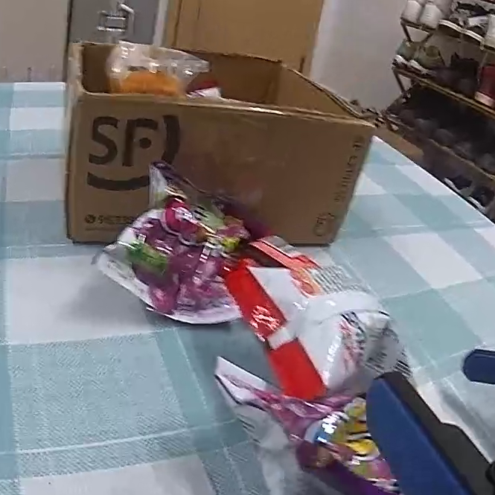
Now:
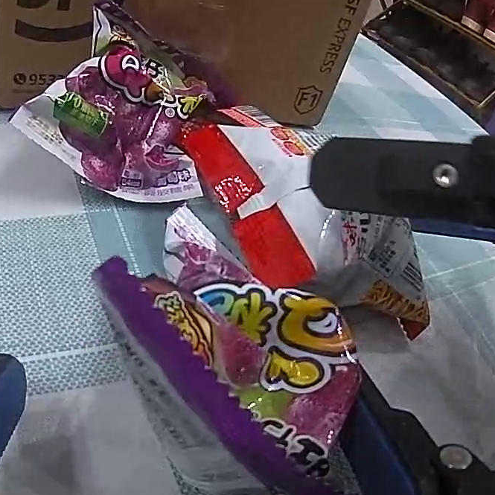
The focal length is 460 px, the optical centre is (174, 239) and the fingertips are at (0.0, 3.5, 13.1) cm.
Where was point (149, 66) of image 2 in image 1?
[196, 213]
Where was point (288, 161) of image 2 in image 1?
[305, 302]
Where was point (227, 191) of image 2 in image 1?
[260, 325]
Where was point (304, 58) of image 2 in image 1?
[321, 191]
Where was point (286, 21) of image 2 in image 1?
[304, 164]
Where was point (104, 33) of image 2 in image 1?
[161, 188]
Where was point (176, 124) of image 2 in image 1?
[219, 261]
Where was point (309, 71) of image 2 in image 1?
[325, 201]
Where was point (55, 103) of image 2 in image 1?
[128, 250]
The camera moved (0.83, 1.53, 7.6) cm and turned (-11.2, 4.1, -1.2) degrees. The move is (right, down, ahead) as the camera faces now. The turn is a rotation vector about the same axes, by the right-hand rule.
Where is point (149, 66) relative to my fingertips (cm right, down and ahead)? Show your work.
Same point in image 1: (196, 213)
Lens distortion: too large to triangulate
Depth ≈ 24.5 cm
Right of the camera ≈ -1.4 cm
Down from the camera ≈ -9.7 cm
From the fingertips = (right, down, depth) − fingertips = (-1.4, -9.7, 24.5) − (0.0, 3.5, 13.1) = (-1.4, -13.2, 11.4) cm
Between the fingers? no
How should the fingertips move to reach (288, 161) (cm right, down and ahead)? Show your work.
Same point in image 1: (305, 302)
Lens distortion: too large to triangulate
Depth ≈ 17.8 cm
Right of the camera ≈ 4.6 cm
Down from the camera ≈ -3.1 cm
From the fingertips = (right, down, depth) − fingertips = (4.6, -3.1, 17.8) − (0.0, 3.5, 13.1) = (4.6, -6.6, 4.7) cm
Between the fingers? no
